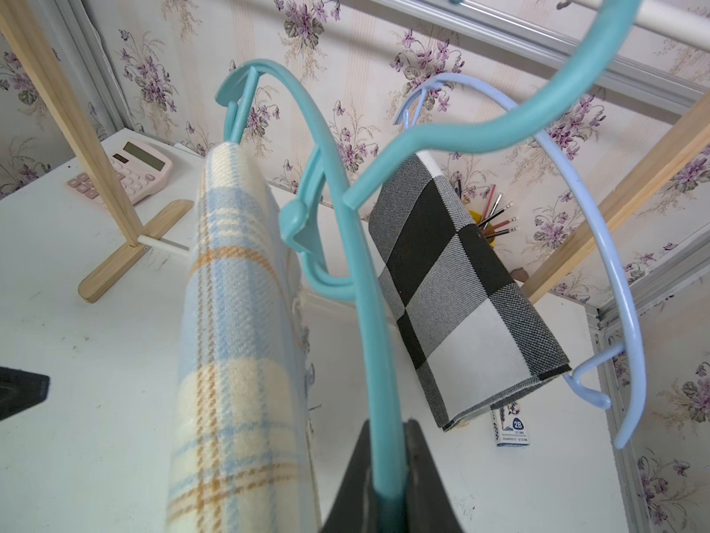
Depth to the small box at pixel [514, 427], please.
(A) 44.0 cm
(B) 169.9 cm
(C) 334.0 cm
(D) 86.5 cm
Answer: (A) 44.0 cm
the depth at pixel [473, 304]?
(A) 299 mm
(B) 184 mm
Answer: (A) 299 mm
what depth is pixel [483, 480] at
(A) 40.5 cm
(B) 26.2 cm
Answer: (A) 40.5 cm
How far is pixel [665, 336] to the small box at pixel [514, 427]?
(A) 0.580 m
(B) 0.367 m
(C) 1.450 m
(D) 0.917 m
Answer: (B) 0.367 m
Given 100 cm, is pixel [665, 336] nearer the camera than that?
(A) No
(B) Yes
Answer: (B) Yes
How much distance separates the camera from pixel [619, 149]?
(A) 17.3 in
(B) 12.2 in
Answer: (A) 17.3 in
